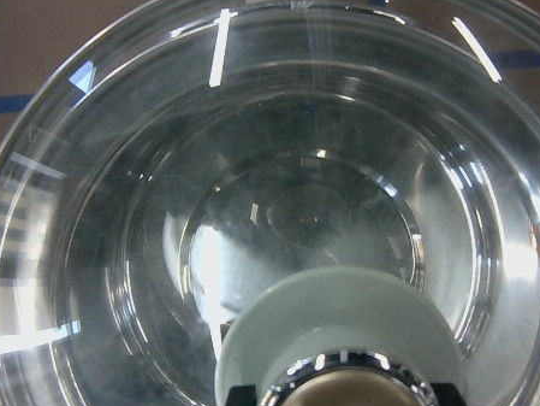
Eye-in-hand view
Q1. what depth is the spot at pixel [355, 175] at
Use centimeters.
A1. 26.4 centimeters

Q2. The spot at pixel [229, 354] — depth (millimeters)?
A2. 162 millimeters

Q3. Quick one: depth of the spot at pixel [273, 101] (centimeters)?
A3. 23.9 centimeters

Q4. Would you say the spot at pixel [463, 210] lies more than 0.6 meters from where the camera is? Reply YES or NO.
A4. NO

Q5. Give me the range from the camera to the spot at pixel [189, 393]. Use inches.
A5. 10.3 inches

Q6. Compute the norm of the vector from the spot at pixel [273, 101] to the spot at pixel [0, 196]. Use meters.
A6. 0.111 meters

